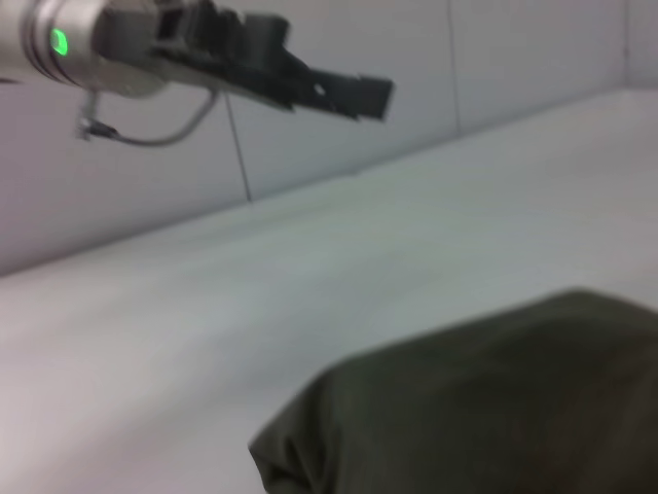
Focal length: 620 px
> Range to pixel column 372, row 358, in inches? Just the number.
17.0
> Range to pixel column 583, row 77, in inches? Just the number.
45.2
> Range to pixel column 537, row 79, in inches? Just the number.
43.4
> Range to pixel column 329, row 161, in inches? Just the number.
37.5
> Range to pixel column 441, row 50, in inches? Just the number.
39.2
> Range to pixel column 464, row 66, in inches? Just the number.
40.3
